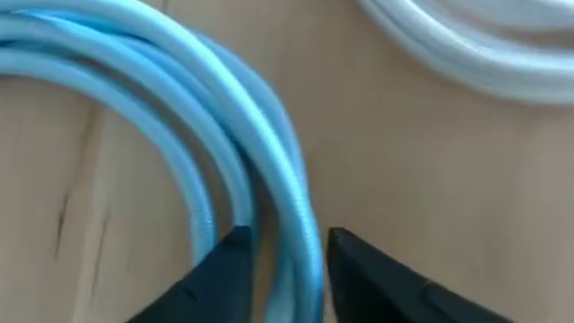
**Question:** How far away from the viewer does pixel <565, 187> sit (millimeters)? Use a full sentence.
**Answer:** Pixel <565, 187> has a depth from the camera of 105 millimeters.

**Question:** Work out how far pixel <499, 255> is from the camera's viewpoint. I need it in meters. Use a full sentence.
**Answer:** Pixel <499, 255> sits 0.105 meters from the camera.

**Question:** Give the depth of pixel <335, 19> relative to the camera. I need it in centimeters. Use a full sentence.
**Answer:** From the viewpoint of this photo, pixel <335, 19> is 10.4 centimeters away.

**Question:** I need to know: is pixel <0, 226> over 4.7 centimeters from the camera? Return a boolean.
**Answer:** true

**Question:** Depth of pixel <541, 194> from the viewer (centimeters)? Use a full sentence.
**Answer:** Seen from the camera, pixel <541, 194> lies at a depth of 10.5 centimeters.

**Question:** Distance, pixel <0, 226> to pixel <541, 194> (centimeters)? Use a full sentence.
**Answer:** Measured in 3D, the distance from pixel <0, 226> to pixel <541, 194> is 13.2 centimeters.

